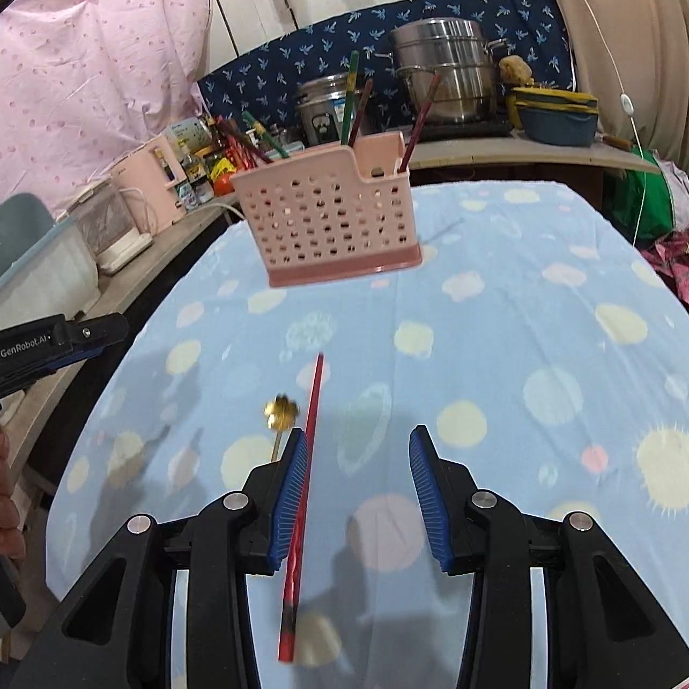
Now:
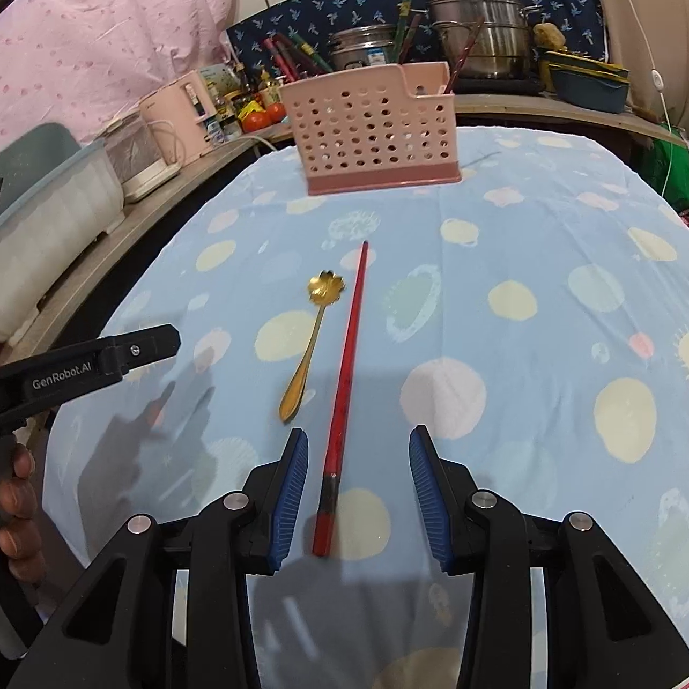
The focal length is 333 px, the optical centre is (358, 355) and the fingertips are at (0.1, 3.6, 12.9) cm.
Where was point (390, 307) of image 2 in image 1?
[341, 437]
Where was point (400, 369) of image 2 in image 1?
[348, 506]
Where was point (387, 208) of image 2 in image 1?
[344, 309]
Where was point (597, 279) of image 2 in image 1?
[554, 384]
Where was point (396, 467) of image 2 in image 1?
[344, 596]
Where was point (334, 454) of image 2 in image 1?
[292, 586]
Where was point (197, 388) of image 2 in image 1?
[174, 506]
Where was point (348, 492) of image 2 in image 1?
[305, 617]
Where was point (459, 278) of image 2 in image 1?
[410, 398]
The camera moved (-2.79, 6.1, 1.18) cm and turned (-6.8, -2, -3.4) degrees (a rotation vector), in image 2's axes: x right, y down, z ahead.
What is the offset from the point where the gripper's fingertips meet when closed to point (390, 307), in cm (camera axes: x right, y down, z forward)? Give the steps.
Match in image 1: (341, 437)
Lens distortion: small
With the camera's turn undone = (341, 437) rotated by (6.8, 2, 3.4) degrees = (349, 395)
Parallax in y = 395 − 307 = 88 px
Pixels from centre = 395 − 355 = 40 px
Depth = (focal length × move down − pixels from centre × move ahead) ÷ parallax = (333 × 6.1 − 40 × 1.18) ÷ 88 = (2031.3 − 47.2) ÷ 88 = 1984.1 ÷ 88 = 22.5 cm
Right of the camera = (x − centre x) × depth ÷ focal length = (390 − 358) × 22.5 ÷ 333 = 2.2 cm
Down from the camera = (y − centre y) × depth ÷ focal length = (307 − 355) × 22.5 ÷ 333 = -3.2 cm
From the fingertips = (right, down, depth) − fingertips = (2.2, -3.2, 22.5) − (0.1, 3.6, 12.9) = (2.1, -6.8, 9.6) cm
Between the fingers? no
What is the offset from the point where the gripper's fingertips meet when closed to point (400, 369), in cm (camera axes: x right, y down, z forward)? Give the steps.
Match in image 1: (348, 506)
Lens distortion: too large to triangulate
Depth ≈ 18.9 cm
Right of the camera = (x − centre x) × depth ÷ focal length = (400 − 358) × 18.9 ÷ 333 = 2.4 cm
Down from the camera = (y − centre y) × depth ÷ focal length = (369 − 355) × 18.9 ÷ 333 = 0.8 cm
From the fingertips = (right, down, depth) − fingertips = (2.4, 0.8, 18.9) − (0.1, 3.6, 12.9) = (2.3, -2.8, 6.0) cm
Between the fingers? no
